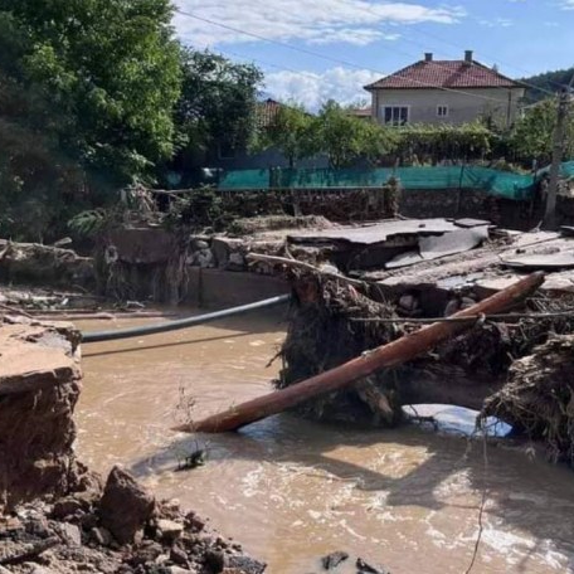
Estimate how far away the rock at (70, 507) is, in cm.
444.5
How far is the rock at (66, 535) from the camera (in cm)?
421.5
